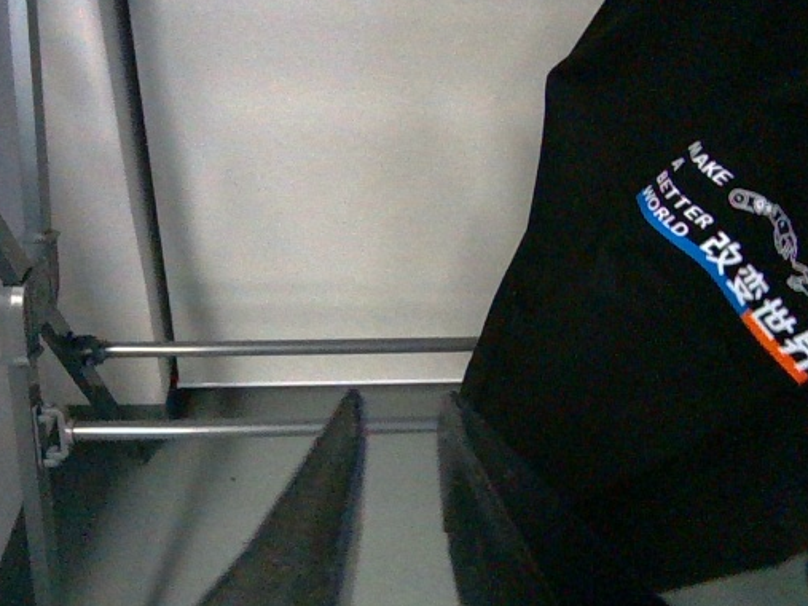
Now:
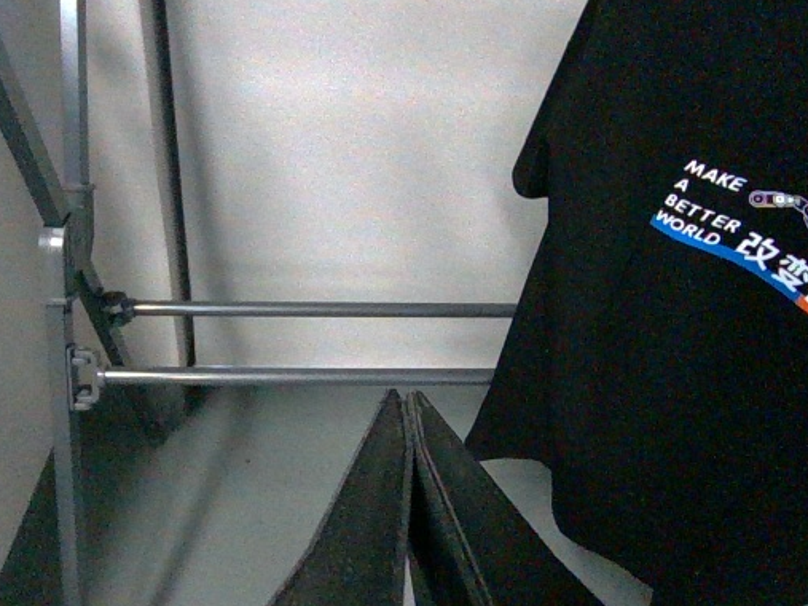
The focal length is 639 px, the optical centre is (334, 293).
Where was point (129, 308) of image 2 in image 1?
[102, 350]
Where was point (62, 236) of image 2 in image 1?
[23, 295]
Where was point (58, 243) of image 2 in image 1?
[18, 301]
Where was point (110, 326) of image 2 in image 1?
[83, 365]
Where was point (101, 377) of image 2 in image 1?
[69, 433]
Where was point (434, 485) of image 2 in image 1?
on the gripper
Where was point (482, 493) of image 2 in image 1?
on the gripper
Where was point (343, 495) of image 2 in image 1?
on the gripper
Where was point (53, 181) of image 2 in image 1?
[9, 242]
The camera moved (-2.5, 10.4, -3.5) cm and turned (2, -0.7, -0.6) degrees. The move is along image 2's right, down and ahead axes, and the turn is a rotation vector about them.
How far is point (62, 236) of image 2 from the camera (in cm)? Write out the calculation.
Match in image 1: (23, 295)
Lens distortion: small
Without the rotation = (23, 295) rotated by (-2, 0.7, 0.6) degrees = (32, 314)
Parallax in y = 314 - 236 = 78 px
Pixels from centre = 314 - 293 = 21 px
Depth = (focal length * move down - pixels from centre * move ahead) / parallax = (639 * 10.4 - 21 * (-3.5)) / 78 = (6645.6 - (-73.5)) / 78 = 6719.1 / 78 = 86.1 cm
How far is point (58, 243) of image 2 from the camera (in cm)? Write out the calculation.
Match in image 1: (18, 301)
Lens distortion: small
Without the rotation = (18, 301) rotated by (-2, 0.7, 0.6) degrees = (27, 320)
Parallax in y = 320 - 243 = 77 px
Pixels from centre = 320 - 293 = 27 px
Depth = (focal length * move down - pixels from centre * move ahead) / parallax = (639 * 10.4 - 27 * (-3.5)) / 77 = (6645.6 - (-94.5)) / 77 = 6740.1 / 77 = 87.5 cm
